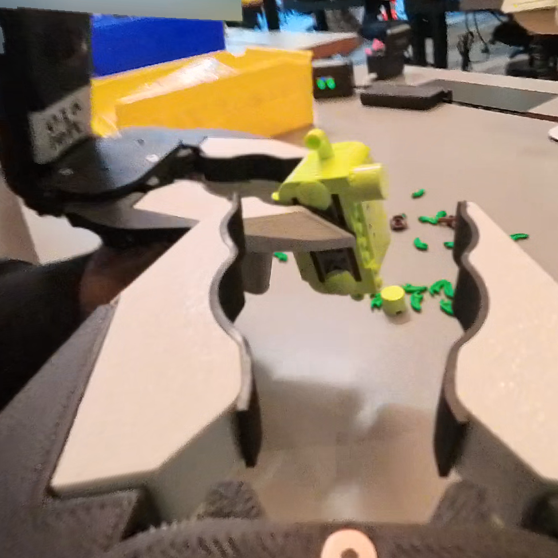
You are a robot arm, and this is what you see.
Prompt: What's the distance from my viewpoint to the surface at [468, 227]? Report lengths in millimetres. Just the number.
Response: 112

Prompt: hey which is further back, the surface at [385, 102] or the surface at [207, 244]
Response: surface at [385, 102]

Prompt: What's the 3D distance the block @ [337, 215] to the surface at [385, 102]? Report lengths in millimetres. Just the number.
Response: 581

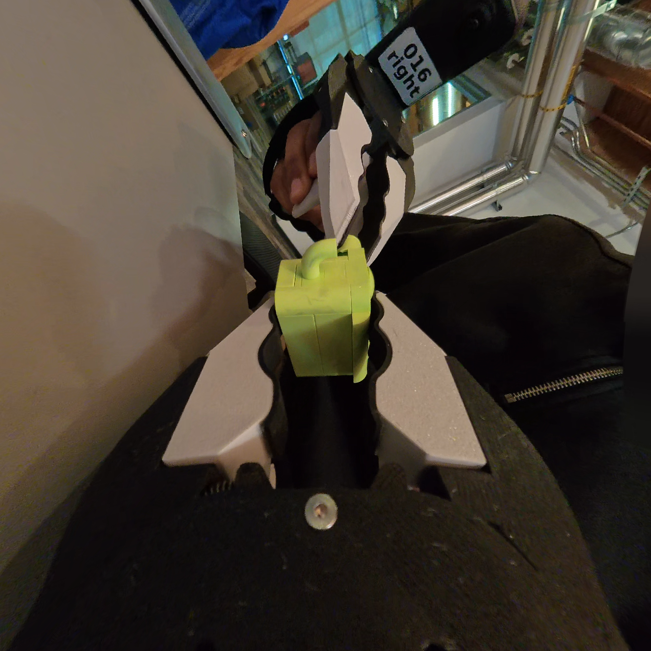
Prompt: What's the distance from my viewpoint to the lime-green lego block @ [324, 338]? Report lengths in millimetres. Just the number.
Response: 126

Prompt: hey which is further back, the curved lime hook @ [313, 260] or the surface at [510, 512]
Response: curved lime hook @ [313, 260]

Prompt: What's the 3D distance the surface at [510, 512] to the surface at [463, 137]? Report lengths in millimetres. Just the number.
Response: 3445

